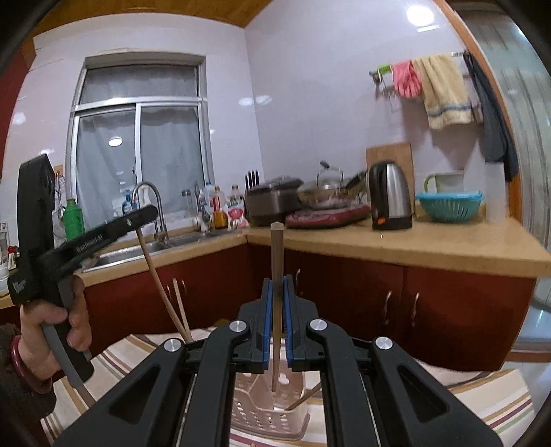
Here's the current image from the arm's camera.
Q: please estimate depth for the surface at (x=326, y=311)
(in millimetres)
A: About 675 mm.
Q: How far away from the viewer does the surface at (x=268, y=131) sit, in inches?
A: About 61.3 in.
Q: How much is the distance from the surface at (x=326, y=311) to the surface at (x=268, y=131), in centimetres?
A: About 141.4 cm.
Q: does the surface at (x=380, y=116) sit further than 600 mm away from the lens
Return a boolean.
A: True
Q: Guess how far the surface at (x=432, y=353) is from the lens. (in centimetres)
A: About 38.0 cm.
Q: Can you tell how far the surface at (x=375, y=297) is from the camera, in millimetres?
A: About 517 mm.
